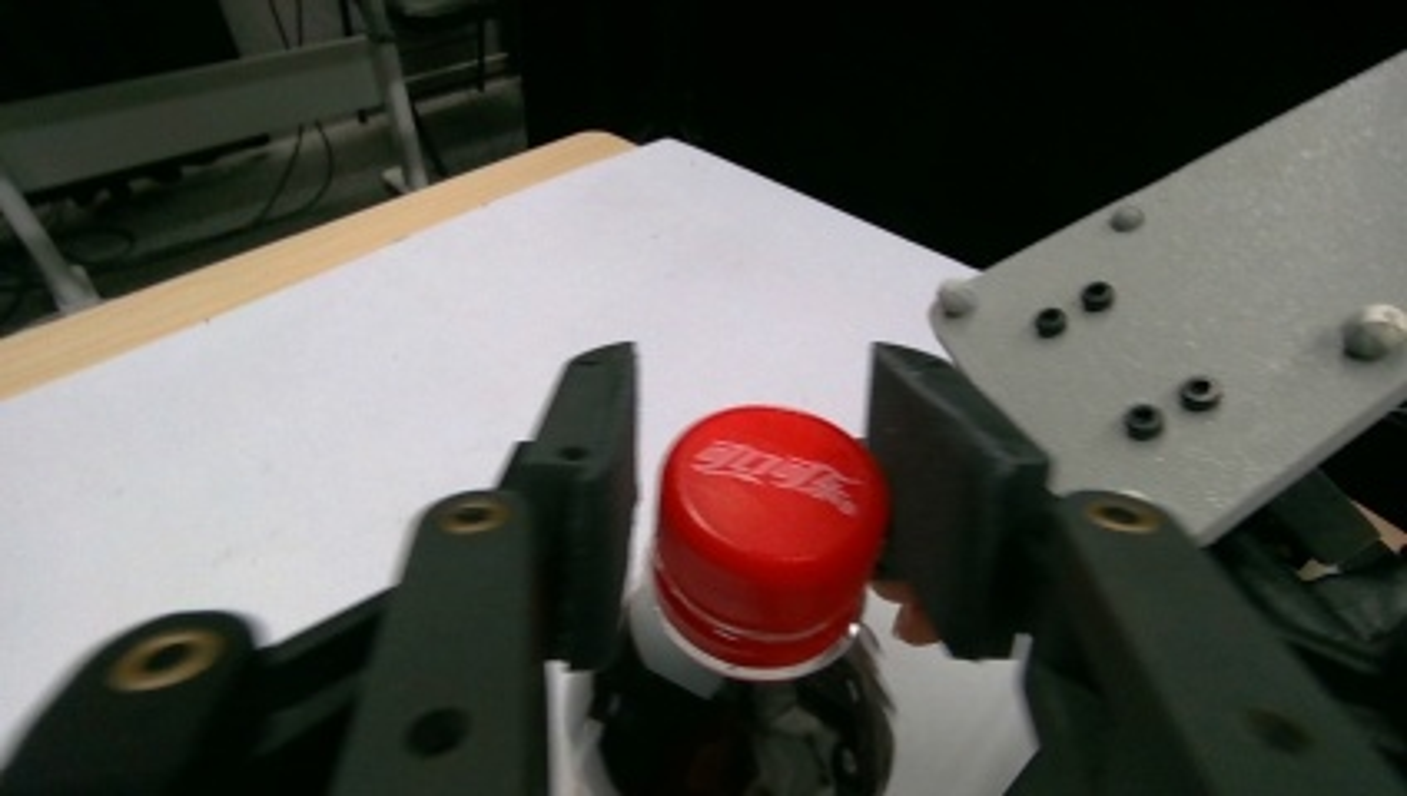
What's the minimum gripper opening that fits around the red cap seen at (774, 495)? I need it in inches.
1.1 inches
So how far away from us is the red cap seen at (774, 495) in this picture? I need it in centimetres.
9.2 centimetres
